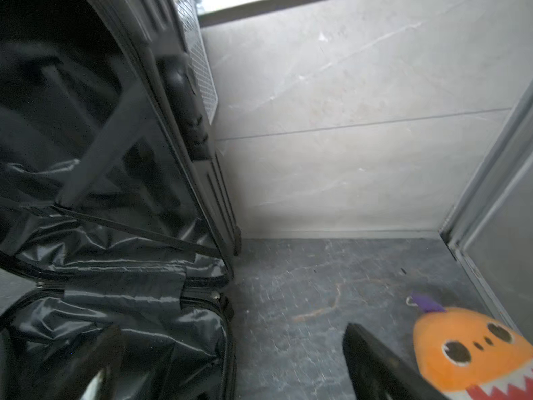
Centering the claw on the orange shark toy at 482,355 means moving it 264 millimetres right and 161 millimetres down.
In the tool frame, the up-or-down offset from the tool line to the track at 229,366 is 207 millimetres down.
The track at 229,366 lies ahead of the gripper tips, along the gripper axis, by 106 millimetres.
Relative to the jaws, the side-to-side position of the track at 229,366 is 13 millimetres left.
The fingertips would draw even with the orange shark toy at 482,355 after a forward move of 92 millimetres.
